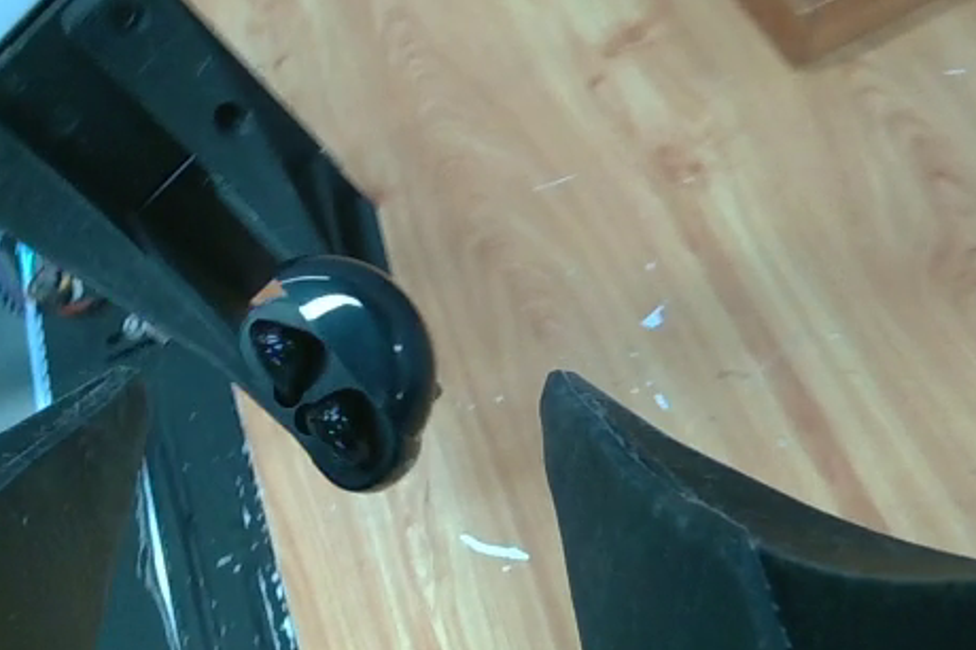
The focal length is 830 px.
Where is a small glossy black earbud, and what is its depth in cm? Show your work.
Position in the image: (338, 347)
Endpoints: (278, 282), (419, 449)
Size in the image = sqrt((419 - 278)^2 + (449 - 282)^2) = 219 px
Real size ≈ 4.4 cm
Depth = focal length * real size / size in the image = 830 * 4.4 / 219 = 16.7 cm
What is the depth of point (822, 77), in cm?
42.4
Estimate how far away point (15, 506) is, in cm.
9.7
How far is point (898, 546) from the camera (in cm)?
7.5
